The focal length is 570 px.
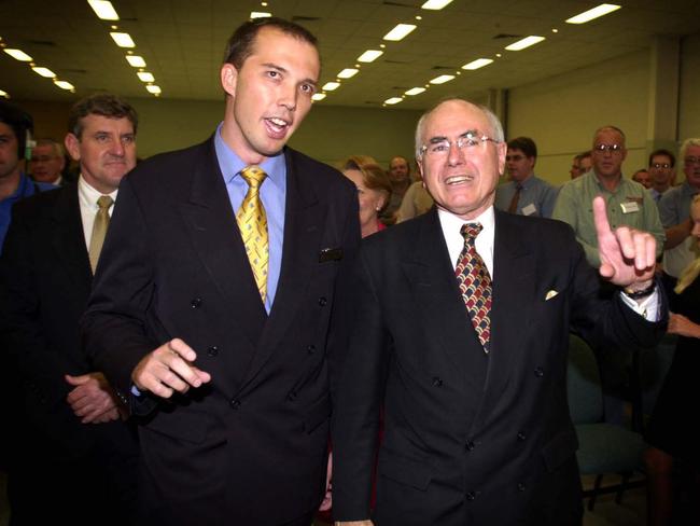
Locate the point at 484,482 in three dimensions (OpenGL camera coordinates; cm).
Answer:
(36, -59, -155)

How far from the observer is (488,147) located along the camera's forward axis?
5.88ft

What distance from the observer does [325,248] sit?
67.1 inches

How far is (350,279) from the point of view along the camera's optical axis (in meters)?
1.73

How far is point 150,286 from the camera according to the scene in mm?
1581

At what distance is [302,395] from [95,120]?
1637mm

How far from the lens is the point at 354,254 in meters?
1.79

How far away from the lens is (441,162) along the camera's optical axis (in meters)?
1.79

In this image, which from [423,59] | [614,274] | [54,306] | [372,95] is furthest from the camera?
[372,95]

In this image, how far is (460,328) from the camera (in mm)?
1589

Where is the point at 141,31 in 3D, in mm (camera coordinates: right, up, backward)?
(-3925, 4351, -10812)

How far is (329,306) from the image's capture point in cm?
171

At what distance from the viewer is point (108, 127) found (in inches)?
98.0

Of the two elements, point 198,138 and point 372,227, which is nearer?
point 372,227

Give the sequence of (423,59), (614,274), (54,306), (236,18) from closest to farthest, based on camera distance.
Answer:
(614,274)
(54,306)
(236,18)
(423,59)

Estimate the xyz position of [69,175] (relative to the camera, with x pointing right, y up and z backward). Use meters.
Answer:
(-3.72, 1.16, -7.61)

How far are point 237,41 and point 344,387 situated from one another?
3.47 feet

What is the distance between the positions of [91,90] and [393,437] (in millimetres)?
19069

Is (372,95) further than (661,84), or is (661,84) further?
(372,95)

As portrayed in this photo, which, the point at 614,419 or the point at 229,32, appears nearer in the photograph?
the point at 614,419

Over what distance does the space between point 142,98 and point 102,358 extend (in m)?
19.9

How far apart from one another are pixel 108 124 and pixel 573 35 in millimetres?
10445

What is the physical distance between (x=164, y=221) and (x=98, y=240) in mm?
852
